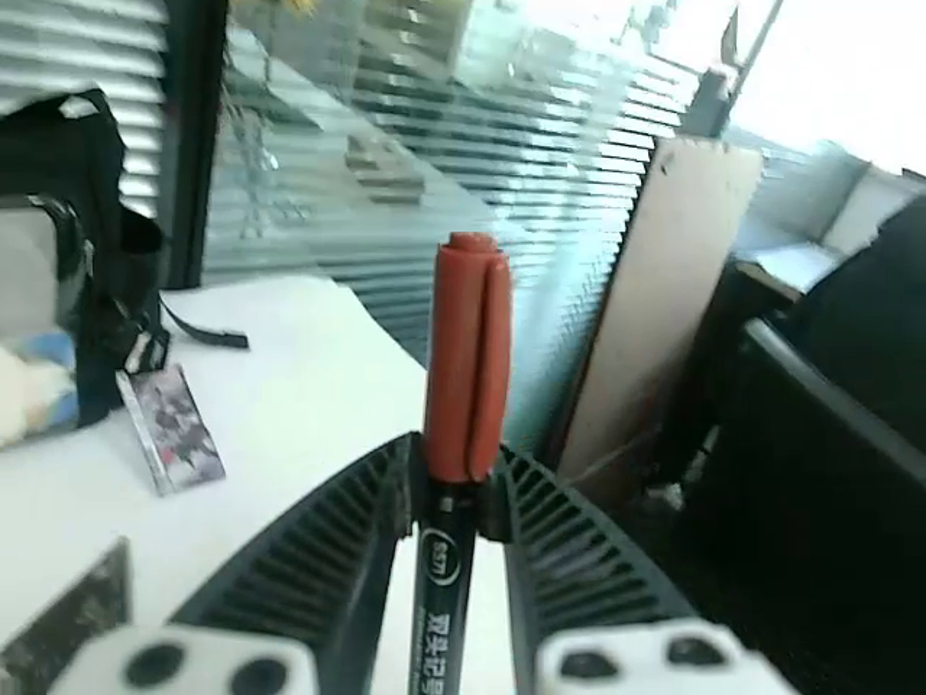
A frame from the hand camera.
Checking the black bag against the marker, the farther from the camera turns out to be the black bag.
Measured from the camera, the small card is 43.9cm away.
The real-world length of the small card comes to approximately 8.1cm.
